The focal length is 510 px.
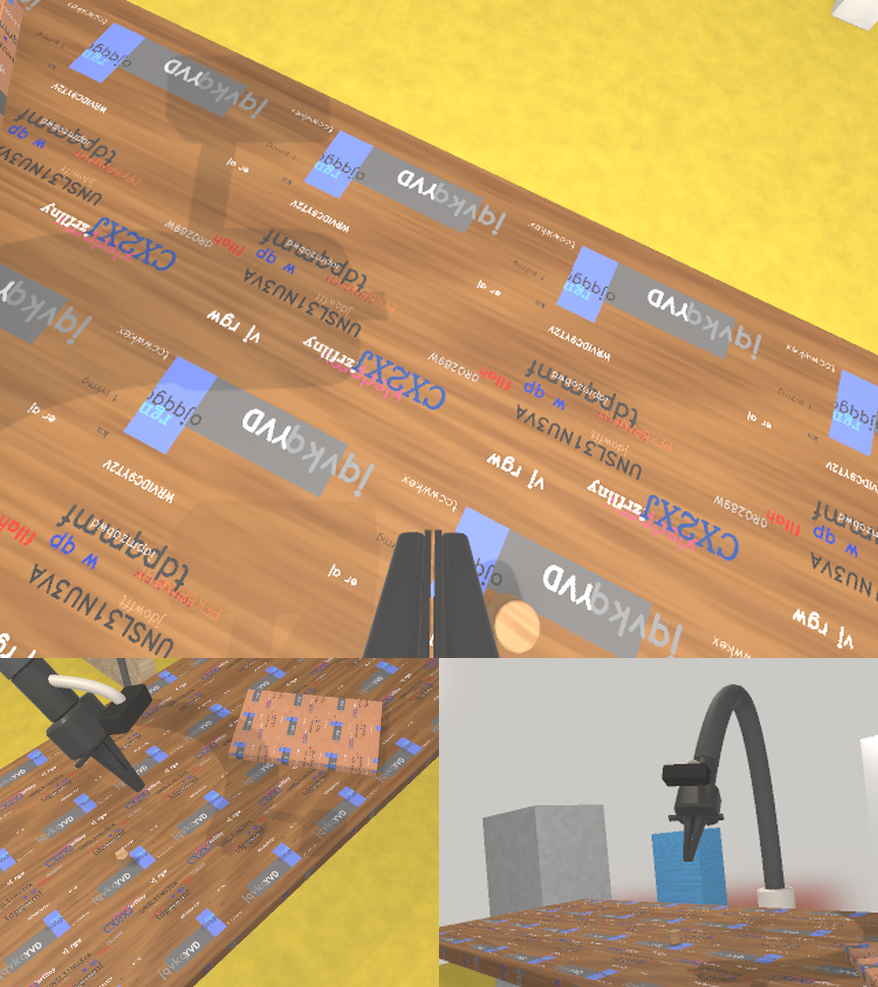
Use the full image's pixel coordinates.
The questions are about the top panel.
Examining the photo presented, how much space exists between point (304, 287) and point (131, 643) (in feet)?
0.554

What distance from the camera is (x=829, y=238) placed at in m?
1.439

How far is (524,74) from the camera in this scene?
1531 mm

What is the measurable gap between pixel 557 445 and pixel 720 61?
184.7 cm

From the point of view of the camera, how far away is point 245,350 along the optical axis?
0.252 metres

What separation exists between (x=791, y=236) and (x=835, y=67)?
70.6 centimetres

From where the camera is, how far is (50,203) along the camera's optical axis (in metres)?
0.268

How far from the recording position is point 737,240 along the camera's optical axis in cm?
140.6

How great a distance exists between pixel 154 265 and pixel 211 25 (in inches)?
61.71

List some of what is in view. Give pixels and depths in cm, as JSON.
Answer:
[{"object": "cylinder", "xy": [513, 622], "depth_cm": 20.5}]

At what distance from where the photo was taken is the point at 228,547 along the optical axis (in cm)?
22.3

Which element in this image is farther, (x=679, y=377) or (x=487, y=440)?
(x=679, y=377)

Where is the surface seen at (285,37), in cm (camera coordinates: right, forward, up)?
(-44.4, 149.1, 84.6)

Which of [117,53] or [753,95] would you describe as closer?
[117,53]

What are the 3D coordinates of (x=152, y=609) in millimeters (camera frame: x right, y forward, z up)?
(-118, 212, -116)

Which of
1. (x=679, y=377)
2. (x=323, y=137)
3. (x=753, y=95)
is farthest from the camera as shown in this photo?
(x=753, y=95)

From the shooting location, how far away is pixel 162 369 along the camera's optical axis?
0.804ft

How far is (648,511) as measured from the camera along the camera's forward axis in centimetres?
24.5
